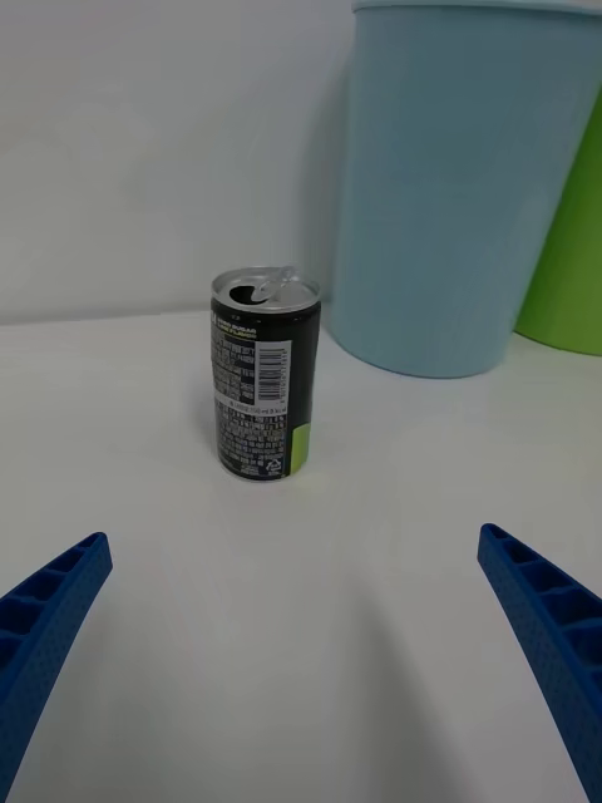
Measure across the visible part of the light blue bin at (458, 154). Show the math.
Physical size ≈ 14.3 cm
Edges: (345, 178), (560, 196)
Size in pixels = √((560 − 345)² + (196 − 178)²) = 216 px
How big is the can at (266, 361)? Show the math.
Physical size ≈ 11.3 cm
Edges: (266, 267), (266, 479)
Size in pixels = 479 − 267 = 212 px
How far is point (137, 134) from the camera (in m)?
0.364
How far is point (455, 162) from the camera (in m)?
0.288
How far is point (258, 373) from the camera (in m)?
0.231
